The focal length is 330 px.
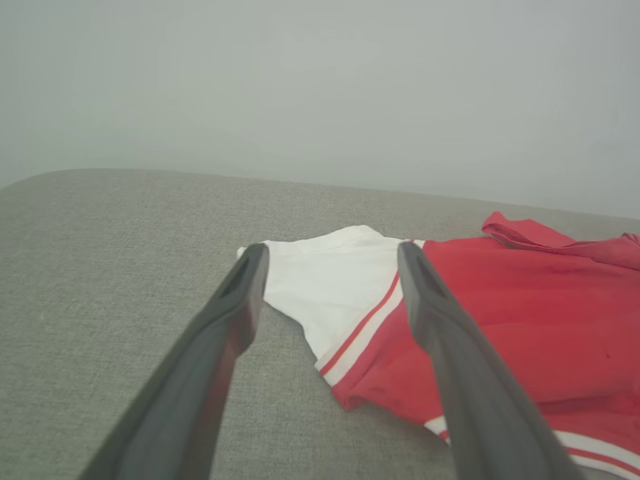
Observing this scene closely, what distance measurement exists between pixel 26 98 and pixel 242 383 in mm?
649

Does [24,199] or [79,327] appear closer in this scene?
[79,327]

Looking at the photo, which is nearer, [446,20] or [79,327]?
[79,327]

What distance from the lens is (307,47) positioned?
489 millimetres

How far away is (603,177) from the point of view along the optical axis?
0.589 meters

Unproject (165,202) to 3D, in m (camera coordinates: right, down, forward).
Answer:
(-0.168, -0.042, 0.366)

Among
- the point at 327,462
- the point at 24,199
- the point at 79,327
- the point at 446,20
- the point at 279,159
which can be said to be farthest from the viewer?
the point at 279,159

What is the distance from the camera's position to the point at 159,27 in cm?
48.2

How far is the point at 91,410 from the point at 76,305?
86 millimetres

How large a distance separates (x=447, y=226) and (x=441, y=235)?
0.025 m

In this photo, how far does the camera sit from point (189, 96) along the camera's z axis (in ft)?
1.759

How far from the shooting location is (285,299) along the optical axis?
0.799 feet

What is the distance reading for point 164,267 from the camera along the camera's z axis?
0.275 m

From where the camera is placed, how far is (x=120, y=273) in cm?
26.6

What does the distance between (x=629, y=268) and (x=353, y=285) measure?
0.839ft

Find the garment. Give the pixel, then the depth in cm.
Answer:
(519, 327), 21.4 cm

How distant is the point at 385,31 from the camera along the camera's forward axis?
472 mm

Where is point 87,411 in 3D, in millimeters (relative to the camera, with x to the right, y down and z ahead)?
(-126, 93, 183)
